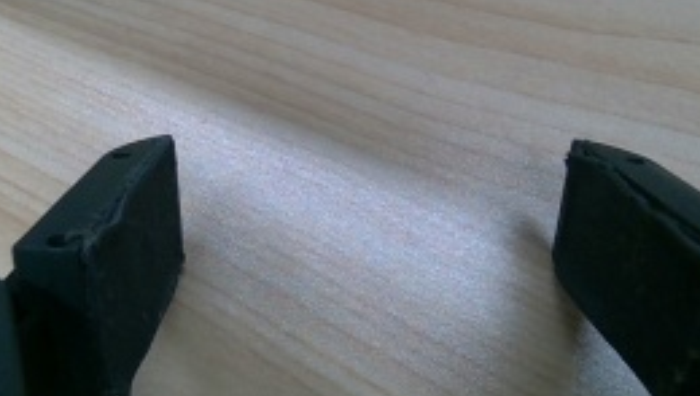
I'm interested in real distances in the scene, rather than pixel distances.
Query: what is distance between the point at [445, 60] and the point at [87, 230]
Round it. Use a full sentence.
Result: Taking depth into account, the point at [445, 60] and the point at [87, 230] are 9 cm apart.
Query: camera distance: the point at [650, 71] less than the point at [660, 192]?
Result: No
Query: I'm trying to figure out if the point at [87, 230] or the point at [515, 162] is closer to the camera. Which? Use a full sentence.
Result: Between the point at [87, 230] and the point at [515, 162], the one that comes first in depth is the point at [87, 230].
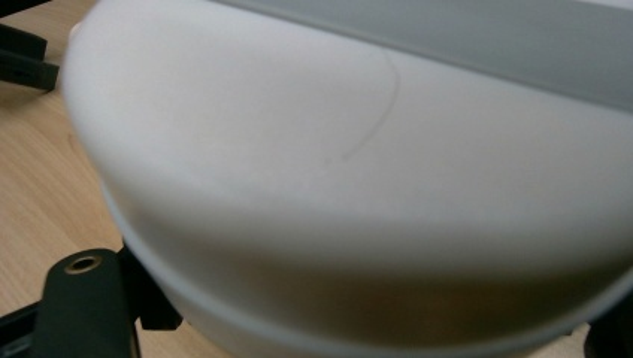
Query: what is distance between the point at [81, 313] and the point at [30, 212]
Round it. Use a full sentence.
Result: Taking depth into account, the point at [81, 313] and the point at [30, 212] are 20 cm apart.
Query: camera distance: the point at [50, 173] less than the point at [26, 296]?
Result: No
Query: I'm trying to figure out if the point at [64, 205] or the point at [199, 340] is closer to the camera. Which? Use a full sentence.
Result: Between the point at [64, 205] and the point at [199, 340], the one that comes first in depth is the point at [199, 340].
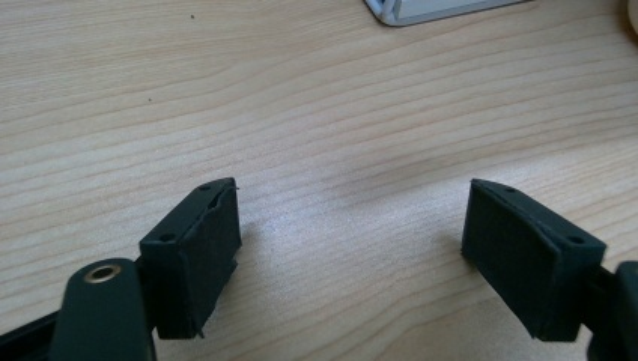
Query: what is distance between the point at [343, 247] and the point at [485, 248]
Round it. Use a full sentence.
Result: Taking depth into account, the point at [343, 247] and the point at [485, 248] are 4 cm apart.
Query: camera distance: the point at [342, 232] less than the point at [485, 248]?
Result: No
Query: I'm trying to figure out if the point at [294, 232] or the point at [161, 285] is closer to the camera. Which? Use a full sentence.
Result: Between the point at [294, 232] and the point at [161, 285], the one that comes first in depth is the point at [161, 285].
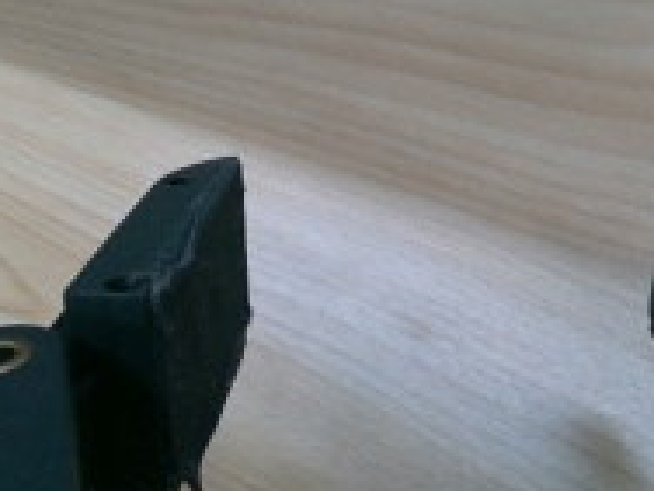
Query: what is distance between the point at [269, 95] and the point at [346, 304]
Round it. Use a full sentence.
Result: Taking depth into account, the point at [269, 95] and the point at [346, 304] are 6 cm apart.
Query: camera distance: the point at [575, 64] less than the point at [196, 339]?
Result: No
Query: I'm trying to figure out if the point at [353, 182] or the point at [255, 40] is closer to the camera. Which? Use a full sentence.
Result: Between the point at [353, 182] and the point at [255, 40], the one that comes first in depth is the point at [353, 182].
